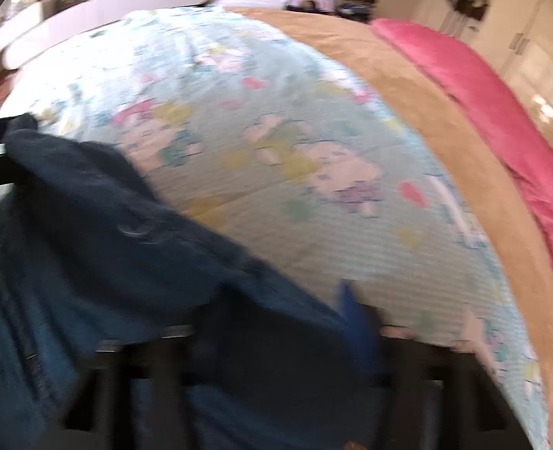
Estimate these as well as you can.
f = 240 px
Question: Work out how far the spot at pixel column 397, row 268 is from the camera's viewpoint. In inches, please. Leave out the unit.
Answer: 6.1

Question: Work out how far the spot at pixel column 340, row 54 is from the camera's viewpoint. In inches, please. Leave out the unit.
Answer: 15.1

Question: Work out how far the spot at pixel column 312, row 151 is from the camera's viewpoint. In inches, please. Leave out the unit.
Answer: 7.9

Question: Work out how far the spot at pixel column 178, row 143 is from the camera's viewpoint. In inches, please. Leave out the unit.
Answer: 7.0

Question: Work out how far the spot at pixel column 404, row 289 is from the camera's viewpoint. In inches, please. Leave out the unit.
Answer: 5.8

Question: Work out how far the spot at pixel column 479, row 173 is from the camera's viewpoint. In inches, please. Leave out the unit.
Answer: 10.9

